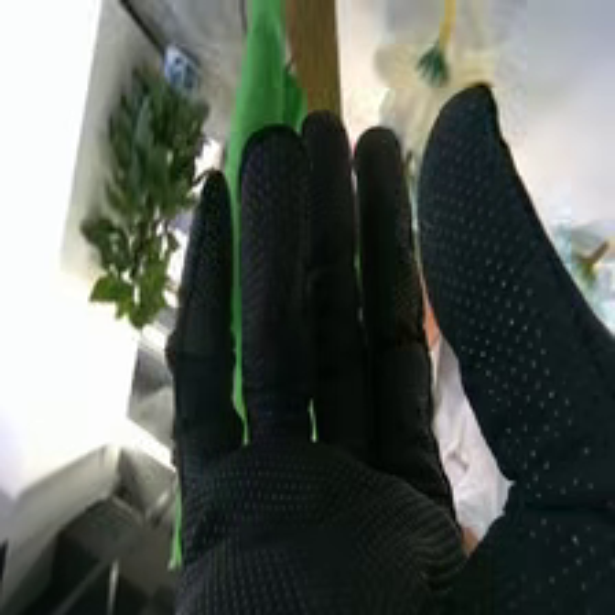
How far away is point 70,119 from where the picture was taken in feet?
6.959

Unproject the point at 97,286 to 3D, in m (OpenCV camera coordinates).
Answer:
(-1.633, -0.080, 2.361)

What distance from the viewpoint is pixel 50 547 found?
8.271 feet

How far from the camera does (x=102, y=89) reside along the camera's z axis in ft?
7.343

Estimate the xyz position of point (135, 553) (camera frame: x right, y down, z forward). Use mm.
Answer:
(-1538, 1229, 2712)

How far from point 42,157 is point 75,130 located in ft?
0.721

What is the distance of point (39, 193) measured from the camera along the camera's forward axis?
2.060 meters

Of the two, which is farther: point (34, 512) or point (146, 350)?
point (146, 350)

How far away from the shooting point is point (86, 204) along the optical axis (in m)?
2.262

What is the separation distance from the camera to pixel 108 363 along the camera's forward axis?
2750 millimetres

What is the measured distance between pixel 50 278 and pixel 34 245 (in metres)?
0.153

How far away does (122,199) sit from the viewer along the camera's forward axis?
234.5 cm

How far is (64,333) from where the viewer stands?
2289 mm

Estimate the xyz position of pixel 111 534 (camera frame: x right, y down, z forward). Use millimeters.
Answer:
(-1798, 1161, 2776)

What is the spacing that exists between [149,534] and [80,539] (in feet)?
1.741

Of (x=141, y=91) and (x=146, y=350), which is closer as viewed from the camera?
(x=141, y=91)

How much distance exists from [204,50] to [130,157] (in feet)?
2.355

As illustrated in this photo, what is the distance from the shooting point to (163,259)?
2.533 metres

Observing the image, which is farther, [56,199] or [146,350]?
[146,350]

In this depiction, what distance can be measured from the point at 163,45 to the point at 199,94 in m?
0.360

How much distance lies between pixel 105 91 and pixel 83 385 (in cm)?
133.6
